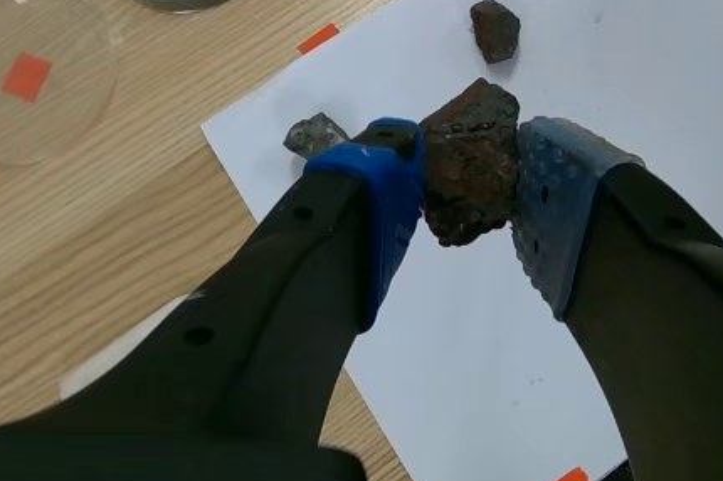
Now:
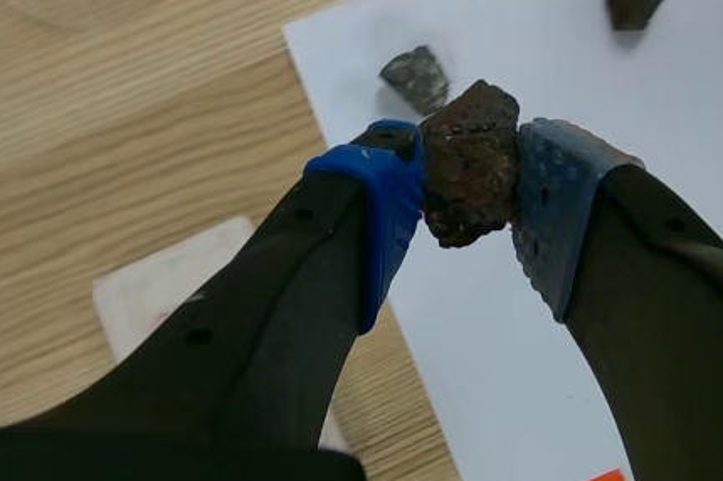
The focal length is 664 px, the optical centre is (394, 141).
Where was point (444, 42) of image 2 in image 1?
[338, 105]
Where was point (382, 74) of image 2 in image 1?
[285, 144]
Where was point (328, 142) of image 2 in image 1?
[255, 215]
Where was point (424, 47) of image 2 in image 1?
[321, 113]
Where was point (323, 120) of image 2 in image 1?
[246, 197]
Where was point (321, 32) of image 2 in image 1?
[235, 122]
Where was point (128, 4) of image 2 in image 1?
[68, 134]
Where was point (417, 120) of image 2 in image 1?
hidden
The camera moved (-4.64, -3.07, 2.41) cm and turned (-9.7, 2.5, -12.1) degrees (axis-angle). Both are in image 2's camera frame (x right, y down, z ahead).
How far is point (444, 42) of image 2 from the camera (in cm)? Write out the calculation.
Same point in image 1: (338, 105)
Lens distortion: small
Without the rotation = (338, 105) rotated by (9.7, -2.5, 12.1) degrees = (328, -24)
Shift in x = 328 - 444 = -116 px
Pixels from centre = 328 - 394 = -66 px
Depth = (focal length · move right - pixels from centre · move ahead) / shift = (664 · (-4.64) - (-66) · 2.41) / (-116) = (-3080.96 - (-159.06)) / (-116) = -2921.9 / (-116) = 25.2 cm
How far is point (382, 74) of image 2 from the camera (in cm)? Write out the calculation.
Same point in image 1: (285, 144)
Lens distortion: small
Without the rotation = (285, 144) rotated by (9.7, -2.5, 12.1) degrees = (267, 4)
Shift in x = 267 - 382 = -115 px
Pixels from centre = 267 - 394 = -127 px
Depth = (focal length · move right - pixels from centre · move ahead) / shift = (664 · (-4.64) - (-127) · 2.41) / (-115) = (-3080.96 - (-306.07)) / (-115) = -2774.89 / (-115) = 24.1 cm
